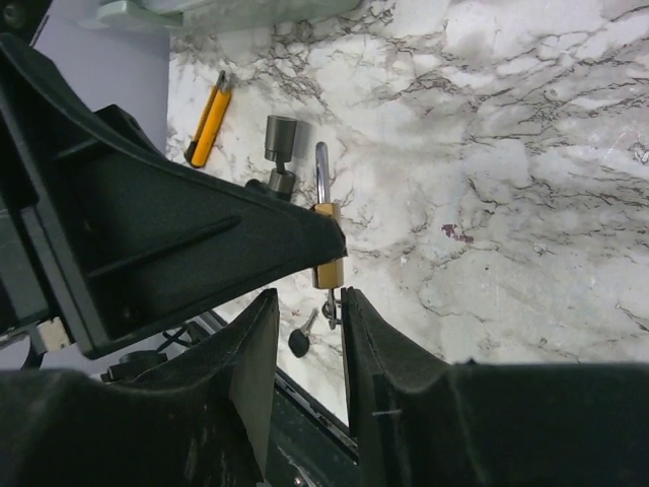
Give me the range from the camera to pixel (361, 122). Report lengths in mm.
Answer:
Roughly 331 millimetres from the viewpoint.
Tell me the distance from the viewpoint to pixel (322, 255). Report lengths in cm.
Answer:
Maybe 14 centimetres.
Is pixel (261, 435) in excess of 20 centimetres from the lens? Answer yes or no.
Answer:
no
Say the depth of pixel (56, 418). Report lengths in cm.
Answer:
Pixel (56, 418) sits about 3 centimetres away.
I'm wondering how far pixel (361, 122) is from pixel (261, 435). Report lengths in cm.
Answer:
About 27 centimetres.
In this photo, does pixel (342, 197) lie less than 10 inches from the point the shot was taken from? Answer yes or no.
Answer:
no
